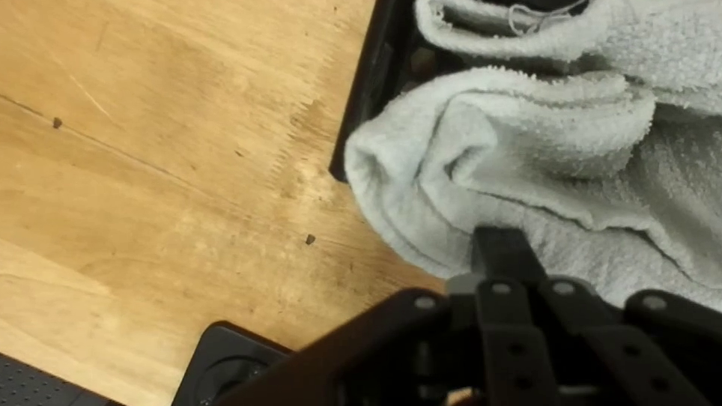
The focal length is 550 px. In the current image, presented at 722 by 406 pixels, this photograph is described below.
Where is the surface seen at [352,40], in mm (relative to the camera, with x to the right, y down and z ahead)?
(-4, -86, 290)

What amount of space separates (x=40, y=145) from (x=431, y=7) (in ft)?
0.83

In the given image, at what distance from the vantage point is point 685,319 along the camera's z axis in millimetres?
109

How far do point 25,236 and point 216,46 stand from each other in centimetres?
15.9

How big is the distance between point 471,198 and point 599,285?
1.81 inches

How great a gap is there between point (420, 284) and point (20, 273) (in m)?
0.23

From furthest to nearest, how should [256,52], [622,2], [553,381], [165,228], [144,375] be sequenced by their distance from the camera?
[144,375] → [165,228] → [256,52] → [622,2] → [553,381]

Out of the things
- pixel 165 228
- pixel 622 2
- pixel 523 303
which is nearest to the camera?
pixel 523 303

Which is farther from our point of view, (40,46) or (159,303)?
(159,303)

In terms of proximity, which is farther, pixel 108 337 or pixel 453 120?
pixel 108 337

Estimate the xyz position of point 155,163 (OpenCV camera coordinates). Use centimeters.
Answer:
(-11.4, -2.2, 31.6)

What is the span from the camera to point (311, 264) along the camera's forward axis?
12.69 inches

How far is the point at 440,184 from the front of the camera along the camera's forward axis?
0.17 m

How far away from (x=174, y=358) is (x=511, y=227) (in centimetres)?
25.5

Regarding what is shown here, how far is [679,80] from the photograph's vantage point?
0.15 m

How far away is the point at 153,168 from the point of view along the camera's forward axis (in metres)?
0.32

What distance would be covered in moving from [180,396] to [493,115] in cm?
27.1

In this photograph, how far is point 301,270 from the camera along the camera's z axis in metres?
0.32

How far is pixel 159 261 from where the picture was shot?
330mm

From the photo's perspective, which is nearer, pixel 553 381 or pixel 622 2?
pixel 553 381

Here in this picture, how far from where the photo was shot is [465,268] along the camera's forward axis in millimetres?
171

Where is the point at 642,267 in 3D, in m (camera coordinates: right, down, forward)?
(0.085, 0.019, 0.161)

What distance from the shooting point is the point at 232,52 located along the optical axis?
0.30m
